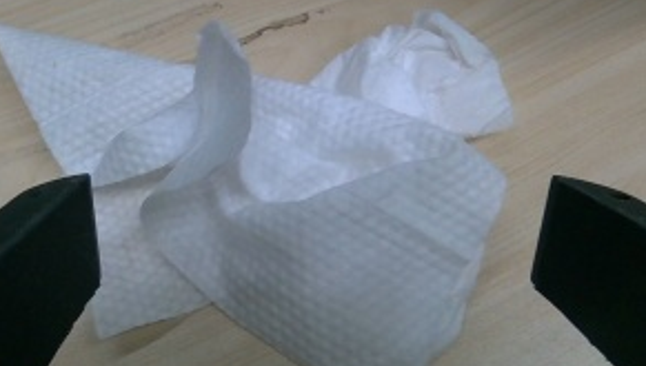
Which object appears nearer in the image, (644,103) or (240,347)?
(240,347)

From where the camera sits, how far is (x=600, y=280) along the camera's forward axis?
8.7cm

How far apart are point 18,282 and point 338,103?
0.357ft

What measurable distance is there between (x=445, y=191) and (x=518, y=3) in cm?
11.3

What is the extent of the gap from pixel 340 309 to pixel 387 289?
1.4 cm

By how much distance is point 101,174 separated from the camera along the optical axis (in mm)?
151

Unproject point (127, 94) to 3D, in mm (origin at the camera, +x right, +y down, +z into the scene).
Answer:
(-68, -31, 161)

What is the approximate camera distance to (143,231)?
151mm

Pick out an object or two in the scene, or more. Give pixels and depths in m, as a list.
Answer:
- crumpled ball (431,72): 0.174 m

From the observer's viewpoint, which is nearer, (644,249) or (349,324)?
(644,249)

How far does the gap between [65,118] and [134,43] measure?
1.90 inches

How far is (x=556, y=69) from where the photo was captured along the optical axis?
0.630ft

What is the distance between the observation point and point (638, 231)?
0.079 m

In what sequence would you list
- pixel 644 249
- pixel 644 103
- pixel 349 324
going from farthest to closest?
pixel 644 103, pixel 349 324, pixel 644 249

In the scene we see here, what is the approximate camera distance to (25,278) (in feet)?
0.218

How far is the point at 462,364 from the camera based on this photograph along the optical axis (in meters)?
0.141

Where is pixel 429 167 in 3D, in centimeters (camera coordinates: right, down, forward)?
(3.0, -0.5, 14.0)

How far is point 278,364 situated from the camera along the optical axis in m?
0.138
